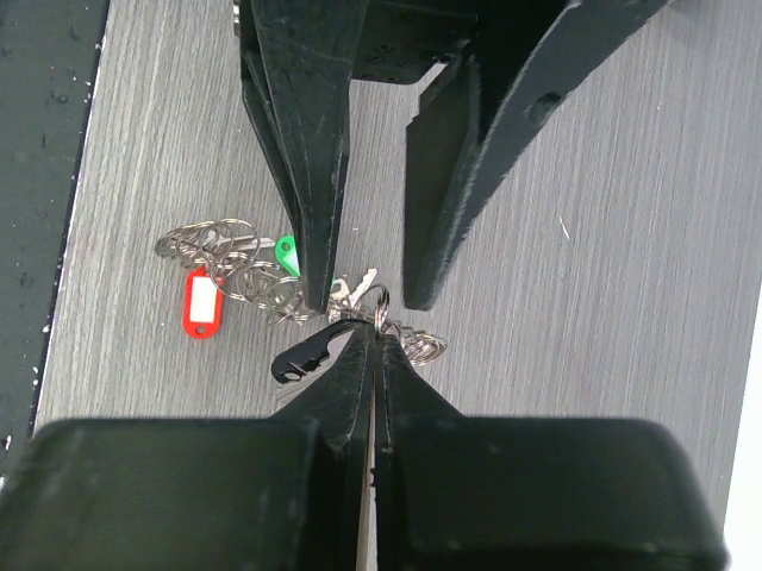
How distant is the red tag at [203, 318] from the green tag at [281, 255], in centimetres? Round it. approx 6 centimetres
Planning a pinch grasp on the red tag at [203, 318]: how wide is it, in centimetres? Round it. Roughly 2 centimetres.
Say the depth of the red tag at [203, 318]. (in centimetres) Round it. 30 centimetres or so.
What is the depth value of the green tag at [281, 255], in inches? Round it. It's about 12 inches away.
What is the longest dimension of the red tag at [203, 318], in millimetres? 42 millimetres.
